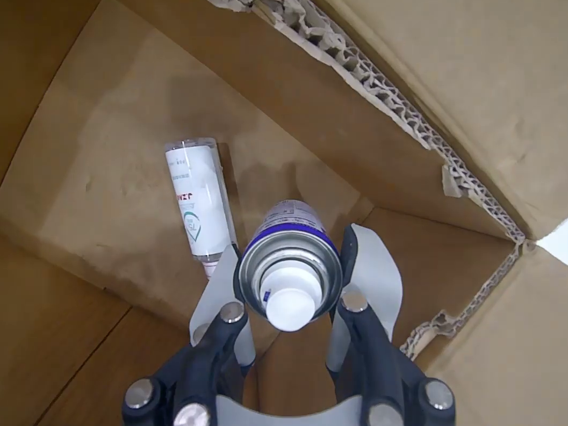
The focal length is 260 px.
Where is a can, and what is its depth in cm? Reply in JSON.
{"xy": [290, 273], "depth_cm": 8.7}
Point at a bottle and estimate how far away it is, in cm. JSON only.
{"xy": [193, 160], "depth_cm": 19.3}
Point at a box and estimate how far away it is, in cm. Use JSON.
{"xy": [446, 103], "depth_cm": 9.2}
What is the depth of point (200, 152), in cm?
19.4
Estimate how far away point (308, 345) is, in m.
0.223
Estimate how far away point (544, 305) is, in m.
0.123
